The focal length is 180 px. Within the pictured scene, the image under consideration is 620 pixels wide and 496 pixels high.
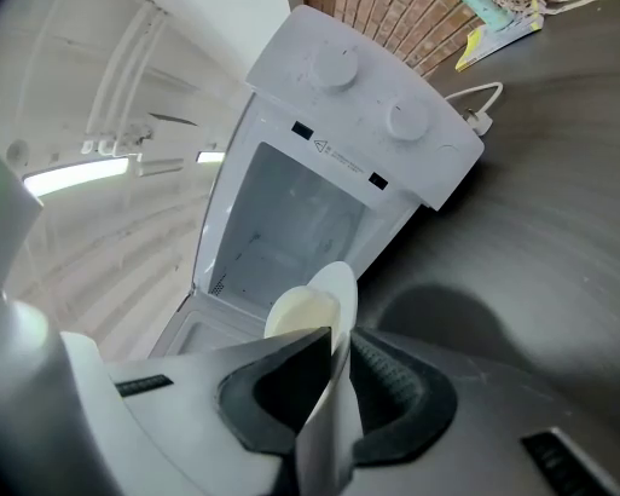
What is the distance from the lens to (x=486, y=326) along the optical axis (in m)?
0.090

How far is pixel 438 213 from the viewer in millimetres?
190

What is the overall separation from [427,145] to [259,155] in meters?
0.191

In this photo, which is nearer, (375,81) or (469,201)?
(375,81)

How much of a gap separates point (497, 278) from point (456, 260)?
0.048m

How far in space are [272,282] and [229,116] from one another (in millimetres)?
4282

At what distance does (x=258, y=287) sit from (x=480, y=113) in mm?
512

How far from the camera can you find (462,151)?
5.25 inches

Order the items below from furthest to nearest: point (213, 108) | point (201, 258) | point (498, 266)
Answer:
point (213, 108) > point (201, 258) > point (498, 266)

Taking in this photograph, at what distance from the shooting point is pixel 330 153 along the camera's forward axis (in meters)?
0.185

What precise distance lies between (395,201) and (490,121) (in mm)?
182

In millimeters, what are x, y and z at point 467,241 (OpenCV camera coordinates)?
(151, -5, 137)

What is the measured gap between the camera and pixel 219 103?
267.1 cm

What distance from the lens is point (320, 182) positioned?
469 millimetres

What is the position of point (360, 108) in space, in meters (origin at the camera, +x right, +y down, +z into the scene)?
(0.041, -0.125, 0.132)

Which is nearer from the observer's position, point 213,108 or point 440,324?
point 440,324

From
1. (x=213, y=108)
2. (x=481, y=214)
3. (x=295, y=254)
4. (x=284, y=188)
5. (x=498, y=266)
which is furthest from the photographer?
(x=213, y=108)

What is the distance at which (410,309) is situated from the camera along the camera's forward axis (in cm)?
17.2

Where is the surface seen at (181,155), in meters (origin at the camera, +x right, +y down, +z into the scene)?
(-2.049, -1.386, 2.416)

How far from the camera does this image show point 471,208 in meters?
0.142

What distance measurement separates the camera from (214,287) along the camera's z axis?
340 mm

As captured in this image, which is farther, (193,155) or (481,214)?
(193,155)

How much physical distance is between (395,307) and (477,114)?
29.1cm
